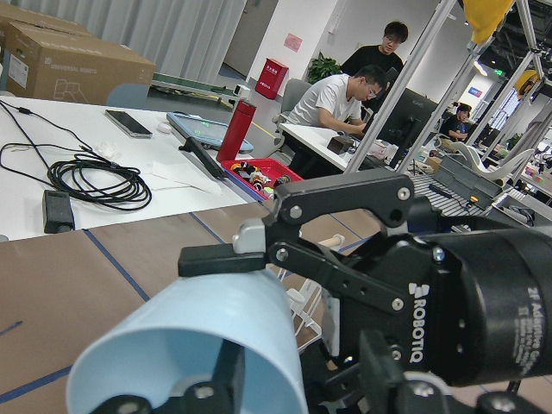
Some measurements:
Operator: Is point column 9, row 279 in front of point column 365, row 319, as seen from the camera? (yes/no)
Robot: No.
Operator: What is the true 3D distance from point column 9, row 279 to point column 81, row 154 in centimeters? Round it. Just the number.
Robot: 55
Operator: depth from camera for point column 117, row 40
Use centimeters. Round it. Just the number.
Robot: 363
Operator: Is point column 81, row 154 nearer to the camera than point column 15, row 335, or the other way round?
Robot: point column 15, row 335
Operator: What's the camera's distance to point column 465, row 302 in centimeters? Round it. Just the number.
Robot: 17
